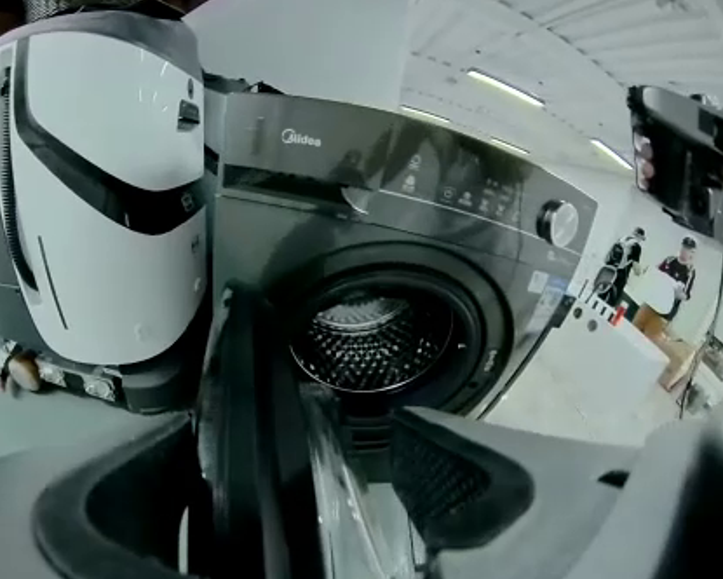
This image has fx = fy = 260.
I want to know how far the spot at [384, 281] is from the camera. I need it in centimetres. 38.5 cm
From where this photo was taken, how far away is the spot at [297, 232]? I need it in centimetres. 33.3 cm
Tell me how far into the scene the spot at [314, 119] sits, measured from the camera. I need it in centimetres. 27.1 cm
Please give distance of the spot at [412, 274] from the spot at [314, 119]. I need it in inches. 9.5 in
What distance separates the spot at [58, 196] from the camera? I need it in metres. 0.279 m
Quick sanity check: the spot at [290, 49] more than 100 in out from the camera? No
